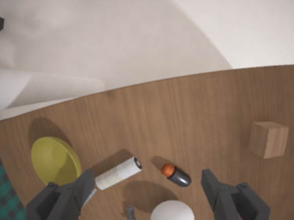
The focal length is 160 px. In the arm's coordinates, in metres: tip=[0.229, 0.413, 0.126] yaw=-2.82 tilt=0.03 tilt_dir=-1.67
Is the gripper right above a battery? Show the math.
Battery: at (119, 173)
Where the gripper would land: (150, 139)
Offset right in the image ≈ -0.042 m
Offset up in the image ≈ -0.041 m
Image right, in the arm's axes = (cos(yaw), sin(yaw)) = (cos(-2.82), sin(-2.82)) = (-0.949, -0.316)
Image up, in the arm's axes = (-sin(yaw), cos(yaw)) = (0.316, -0.949)
Move = offset right · image right + offset up · image up = -0.042 · (-0.949, -0.316) + (-0.041) · (0.316, -0.949) = (0.027, 0.052) m
Target = tip + move = (0.229, 0.413) + (0.027, 0.052) = (0.256, 0.465) m
Length of the move = √(0.027² + 0.052²) = 0.059 m
Lined up (within 0.02 m)? 0.059 ≥ 0.02, so no
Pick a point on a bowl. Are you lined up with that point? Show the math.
Bowl: at (55, 160)
Where the gripper would land: (150, 139)
Offset right in the image ≈ -0.155 m
Offset up in the image ≈ -0.039 m
Image right, in the arm's axes = (cos(yaw), sin(yaw)) = (cos(-2.82), sin(-2.82)) = (-0.949, -0.316)
Image up, in the arm's axes = (-sin(yaw), cos(yaw)) = (0.316, -0.949)
Move = offset right · image right + offset up · image up = -0.155 · (-0.949, -0.316) + (-0.039) · (0.316, -0.949) = (0.135, 0.086) m
Target = tip + move = (0.229, 0.413) + (0.135, 0.086) = (0.364, 0.499) m
Length of the move = √(0.135² + 0.086²) = 0.160 m
Lined up (within 0.02 m)? 0.160 ≥ 0.02, so no
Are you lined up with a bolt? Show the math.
Bolt: at (131, 216)
Where the gripper would land: (150, 139)
Offset right in the image ≈ -0.037 m
Offset up in the image ≈ -0.132 m
Image right, in the arm's axes = (cos(yaw), sin(yaw)) = (cos(-2.82), sin(-2.82)) = (-0.949, -0.316)
Image up, in the arm's axes = (-sin(yaw), cos(yaw)) = (0.316, -0.949)
Move = offset right · image right + offset up · image up = -0.037 · (-0.949, -0.316) + (-0.132) · (0.316, -0.949) = (-0.007, 0.137) m
Target = tip + move = (0.229, 0.413) + (-0.007, 0.137) = (0.222, 0.550) m
Length of the move = √((-0.007)² + 0.137²) = 0.137 m
Lined up (within 0.02 m)? 0.137 ≥ 0.02, so no
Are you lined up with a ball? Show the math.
Ball: at (173, 218)
Where the gripper would land: (150, 139)
Offset right in the image ≈ 0.026 m
Offset up in the image ≈ -0.095 m
Image right, in the arm's axes = (cos(yaw), sin(yaw)) = (cos(-2.82), sin(-2.82)) = (-0.949, -0.316)
Image up, in the arm's axes = (-sin(yaw), cos(yaw)) = (0.316, -0.949)
Move = offset right · image right + offset up · image up = 0.026 · (-0.949, -0.316) + (-0.095) · (0.316, -0.949) = (-0.055, 0.082) m
Target = tip + move = (0.229, 0.413) + (-0.055, 0.082) = (0.174, 0.495) m
Length of the move = √((-0.055)² + 0.082²) = 0.099 m
Lined up (within 0.02 m)? 0.099 ≥ 0.02, so no
